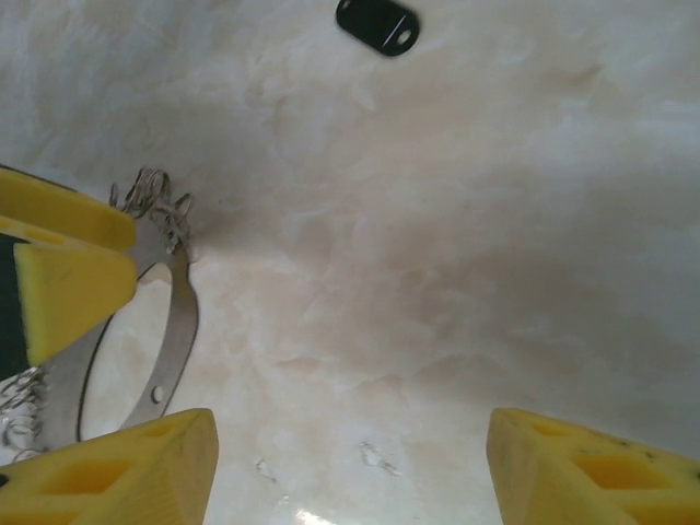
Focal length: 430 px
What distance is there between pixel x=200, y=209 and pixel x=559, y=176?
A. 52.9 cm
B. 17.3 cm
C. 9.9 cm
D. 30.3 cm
B
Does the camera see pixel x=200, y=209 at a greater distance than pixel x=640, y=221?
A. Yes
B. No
A
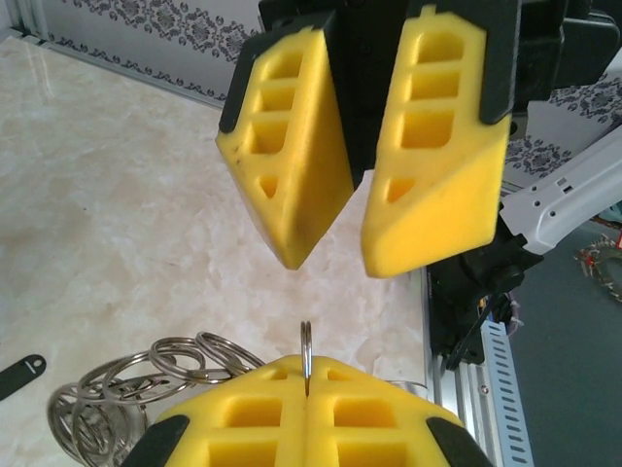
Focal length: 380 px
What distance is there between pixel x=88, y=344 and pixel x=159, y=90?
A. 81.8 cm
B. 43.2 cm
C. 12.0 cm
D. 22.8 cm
B
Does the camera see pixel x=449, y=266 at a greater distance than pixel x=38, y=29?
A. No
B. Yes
A
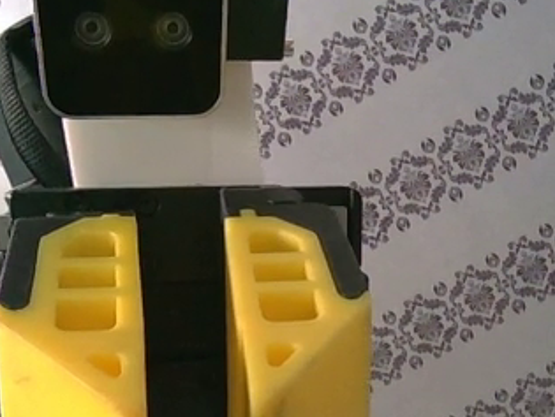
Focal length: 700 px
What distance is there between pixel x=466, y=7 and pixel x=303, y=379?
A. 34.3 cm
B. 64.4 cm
B
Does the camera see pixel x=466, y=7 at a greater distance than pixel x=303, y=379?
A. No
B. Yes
B
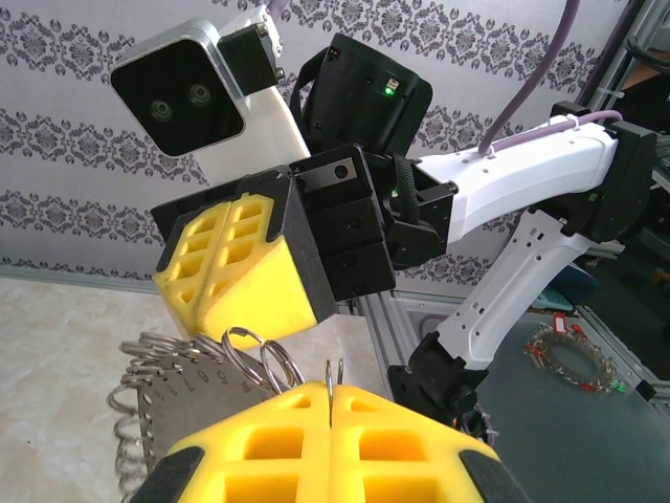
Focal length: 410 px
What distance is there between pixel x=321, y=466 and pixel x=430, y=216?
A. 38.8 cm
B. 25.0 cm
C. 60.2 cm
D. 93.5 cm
B
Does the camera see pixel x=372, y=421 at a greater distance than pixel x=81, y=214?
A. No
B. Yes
A
